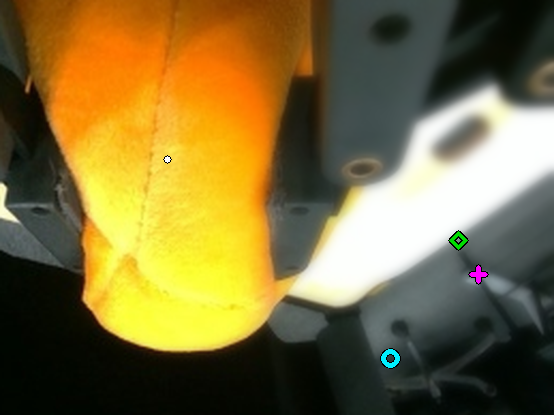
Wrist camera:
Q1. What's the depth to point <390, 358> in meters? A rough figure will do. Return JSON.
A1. {"result_m": 2.23}

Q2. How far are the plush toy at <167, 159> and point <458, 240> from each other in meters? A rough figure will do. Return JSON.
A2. {"result_m": 1.74}

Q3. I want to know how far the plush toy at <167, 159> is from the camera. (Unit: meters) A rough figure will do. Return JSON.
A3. {"result_m": 0.08}

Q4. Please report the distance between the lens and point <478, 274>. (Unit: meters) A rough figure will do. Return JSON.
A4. {"result_m": 1.68}

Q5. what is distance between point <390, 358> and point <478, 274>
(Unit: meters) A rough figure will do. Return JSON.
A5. {"result_m": 0.74}

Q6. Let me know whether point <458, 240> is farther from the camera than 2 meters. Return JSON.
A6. {"result": false}

